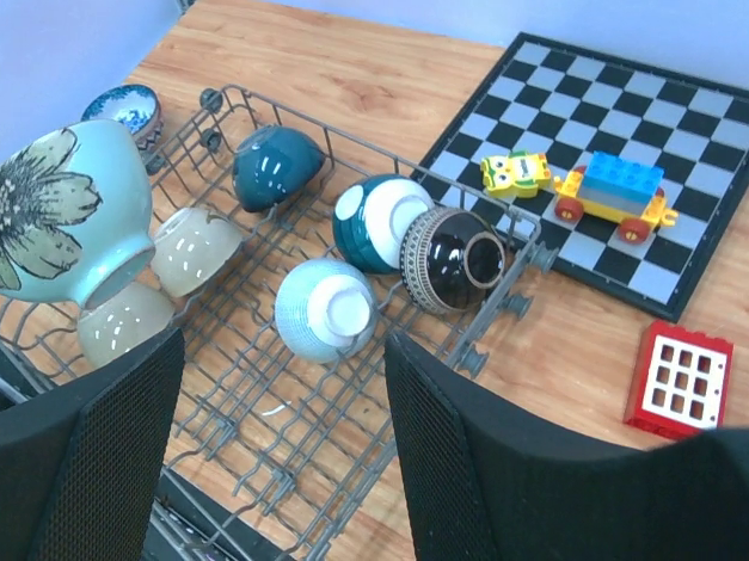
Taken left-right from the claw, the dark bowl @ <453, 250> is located 15 centimeters to the right.
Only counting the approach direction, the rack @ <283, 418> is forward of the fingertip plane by 15 centimeters.
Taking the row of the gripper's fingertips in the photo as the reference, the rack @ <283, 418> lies below it.
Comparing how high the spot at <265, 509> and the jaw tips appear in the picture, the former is lower.
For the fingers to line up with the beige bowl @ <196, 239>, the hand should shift 11 centimeters to the left.
